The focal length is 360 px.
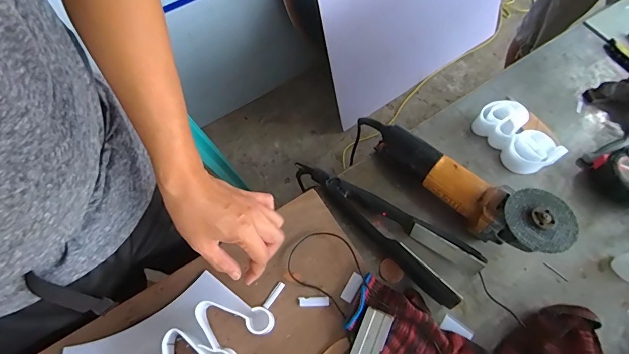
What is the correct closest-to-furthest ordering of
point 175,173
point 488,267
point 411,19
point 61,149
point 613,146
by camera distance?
point 61,149, point 175,173, point 488,267, point 613,146, point 411,19

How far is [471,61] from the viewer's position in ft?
5.539

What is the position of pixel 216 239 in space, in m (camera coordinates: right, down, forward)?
(-0.105, 0.067, 0.392)

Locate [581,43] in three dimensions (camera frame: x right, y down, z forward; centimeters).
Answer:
(52.5, -26.1, 71.4)

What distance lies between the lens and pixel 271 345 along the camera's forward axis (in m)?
0.464

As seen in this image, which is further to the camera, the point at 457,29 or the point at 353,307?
the point at 457,29

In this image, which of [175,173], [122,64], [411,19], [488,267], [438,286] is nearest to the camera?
[122,64]

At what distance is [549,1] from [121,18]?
1.119 m

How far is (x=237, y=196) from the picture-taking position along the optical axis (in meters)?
0.416

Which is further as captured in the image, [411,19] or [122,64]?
[411,19]

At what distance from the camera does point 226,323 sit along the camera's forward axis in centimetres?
47.7

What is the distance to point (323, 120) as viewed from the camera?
57.68 inches

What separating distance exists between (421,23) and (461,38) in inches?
9.47

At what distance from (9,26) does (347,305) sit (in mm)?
434

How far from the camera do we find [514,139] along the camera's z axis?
1.887ft

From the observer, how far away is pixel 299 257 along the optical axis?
0.507 m

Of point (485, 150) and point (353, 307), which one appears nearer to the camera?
point (353, 307)

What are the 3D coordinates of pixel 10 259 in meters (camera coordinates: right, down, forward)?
(-0.242, 0.065, 0.289)

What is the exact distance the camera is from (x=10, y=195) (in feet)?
0.841

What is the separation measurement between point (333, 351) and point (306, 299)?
7.1 centimetres

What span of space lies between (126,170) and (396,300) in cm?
36.9

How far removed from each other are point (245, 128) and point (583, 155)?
1126mm

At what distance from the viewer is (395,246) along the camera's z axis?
19.30 inches
